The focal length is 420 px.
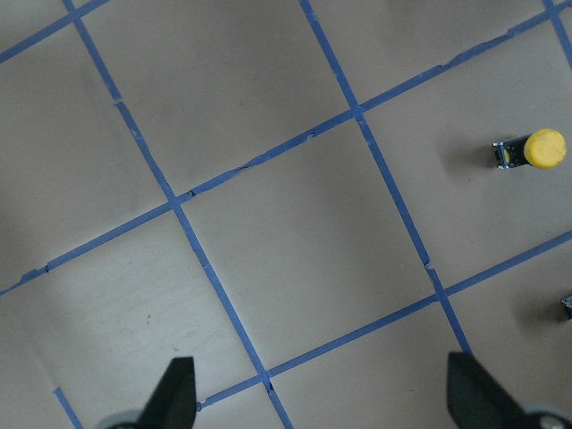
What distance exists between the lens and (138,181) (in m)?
0.490

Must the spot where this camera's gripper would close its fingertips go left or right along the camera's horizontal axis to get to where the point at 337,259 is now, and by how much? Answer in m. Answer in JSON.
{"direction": "right", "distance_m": 0.047}

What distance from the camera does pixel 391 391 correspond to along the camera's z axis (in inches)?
20.27

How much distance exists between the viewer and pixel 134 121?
0.481 meters

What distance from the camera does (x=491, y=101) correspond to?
0.469 m

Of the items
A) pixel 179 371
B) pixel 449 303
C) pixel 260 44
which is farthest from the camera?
pixel 449 303

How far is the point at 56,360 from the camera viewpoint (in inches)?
20.50

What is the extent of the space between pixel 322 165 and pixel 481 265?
223 mm

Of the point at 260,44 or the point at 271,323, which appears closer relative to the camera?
the point at 260,44

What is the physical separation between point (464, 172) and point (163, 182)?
0.350m

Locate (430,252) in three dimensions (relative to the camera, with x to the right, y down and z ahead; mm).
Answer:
(169, 45, 492)

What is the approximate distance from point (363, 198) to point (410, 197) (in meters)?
0.055

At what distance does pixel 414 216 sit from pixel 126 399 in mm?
423

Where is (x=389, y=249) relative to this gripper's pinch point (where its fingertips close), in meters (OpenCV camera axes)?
(0.108, -0.016, 0.333)

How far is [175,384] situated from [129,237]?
1.331 ft

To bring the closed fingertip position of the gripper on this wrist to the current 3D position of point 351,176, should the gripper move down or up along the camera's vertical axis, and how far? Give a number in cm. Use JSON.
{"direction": "up", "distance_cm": 10.2}

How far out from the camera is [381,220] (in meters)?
0.489

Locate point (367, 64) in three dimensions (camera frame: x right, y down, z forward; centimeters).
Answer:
(9.0, -16.8, 46.7)

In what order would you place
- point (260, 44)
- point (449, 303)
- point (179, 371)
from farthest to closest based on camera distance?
point (449, 303) → point (260, 44) → point (179, 371)

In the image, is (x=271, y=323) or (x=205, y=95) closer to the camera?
(x=205, y=95)

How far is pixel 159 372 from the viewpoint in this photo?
1.703 feet

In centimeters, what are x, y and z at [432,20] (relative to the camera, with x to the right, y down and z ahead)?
(16.0, -21.5, 45.9)

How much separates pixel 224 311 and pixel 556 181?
16.47 inches

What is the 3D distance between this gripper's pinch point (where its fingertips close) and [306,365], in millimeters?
377

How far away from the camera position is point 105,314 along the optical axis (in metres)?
0.511

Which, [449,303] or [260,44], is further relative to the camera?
[449,303]

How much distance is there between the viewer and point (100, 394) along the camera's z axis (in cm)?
52.5
